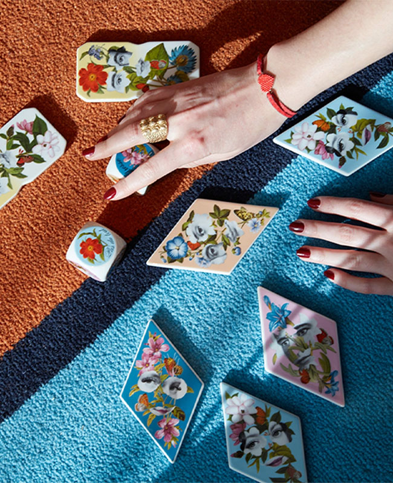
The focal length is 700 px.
Along the camera's viewing axis, the red braided bracelet is 61.7 centimetres out.
The width of the cube-shaped ceramic block located at <96, 250> is 4.8 centimetres.
The floral ceramic tile located at <161, 391> has a width of 8.1 centimetres.
A gripper closing on the pink diamond tile with face print located at <301, 346> needs an opening of about 8.1 centimetres.
The maximum extent of the floral ceramic tile located at <161, 391> is roughly 14.0 centimetres.
Tip to tip, the pink diamond tile with face print located at <301, 346> measures about 14.2 centimetres.
